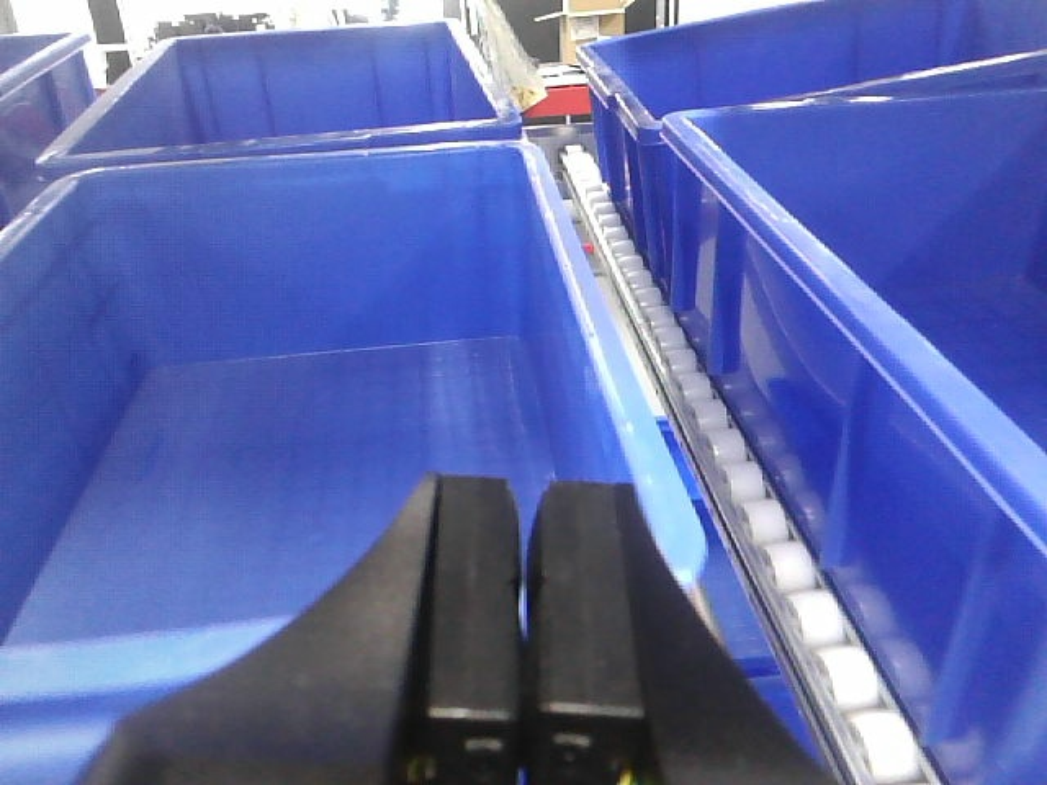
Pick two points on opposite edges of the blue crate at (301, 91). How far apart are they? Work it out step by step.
Real span: about 35.3 cm
Edge pixels: (93, 109), (489, 76)
Apparent span = sqrt((489 - 93)^2 + (109 - 76)^2) = 397 px
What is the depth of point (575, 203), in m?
0.978
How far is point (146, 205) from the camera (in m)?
0.571
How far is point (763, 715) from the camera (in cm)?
7.3
